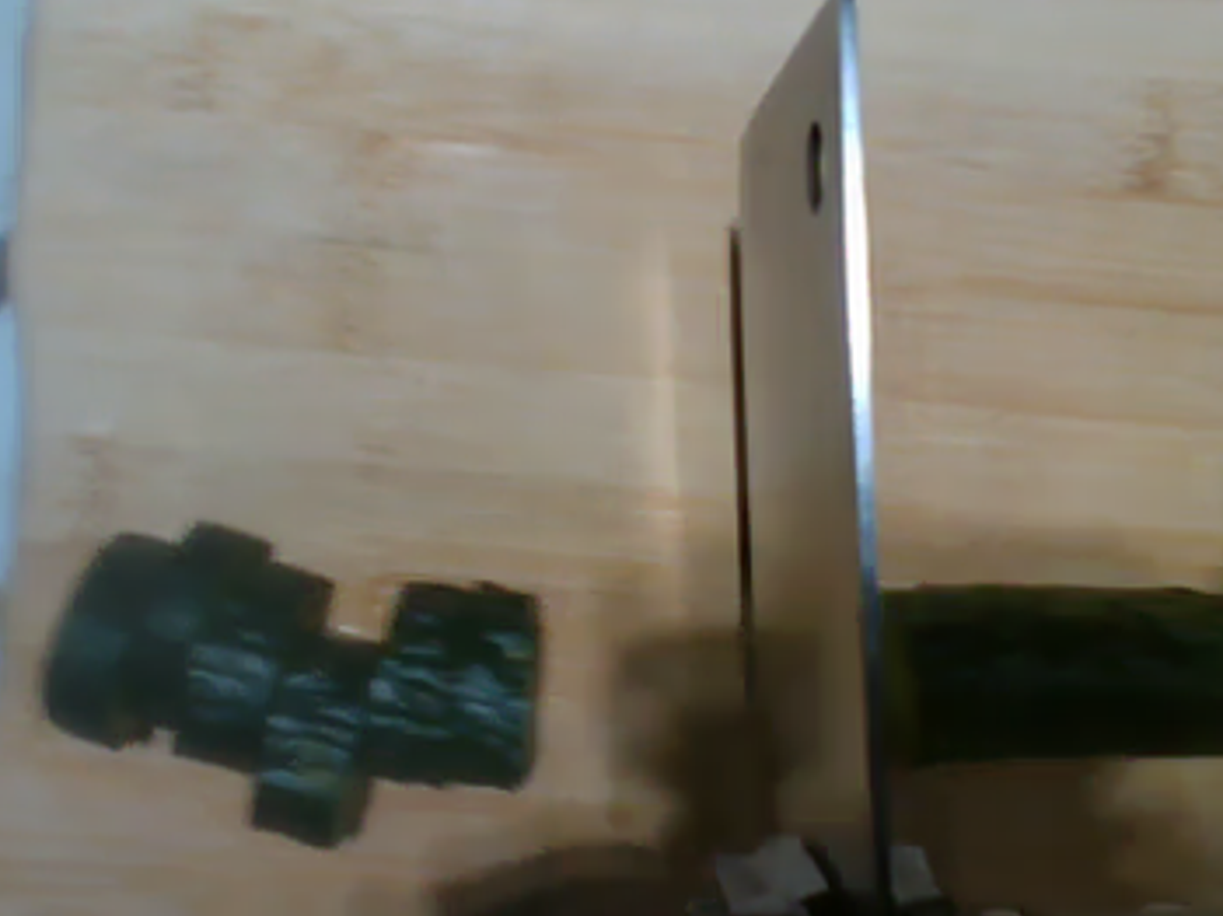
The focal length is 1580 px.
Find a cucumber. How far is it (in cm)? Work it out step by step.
Position in the image: (1053, 669)
Endpoints: (1172, 589), (1172, 753)
Size in pixels = 753 − 589 = 164 px
Real size ≈ 2.8 cm
Distance from the camera = focal length × real size / size in pixels = 1580 × 2.8 / 164 = 27.0 cm
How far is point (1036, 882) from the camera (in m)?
0.296
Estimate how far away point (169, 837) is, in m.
0.296
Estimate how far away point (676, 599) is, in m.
0.292
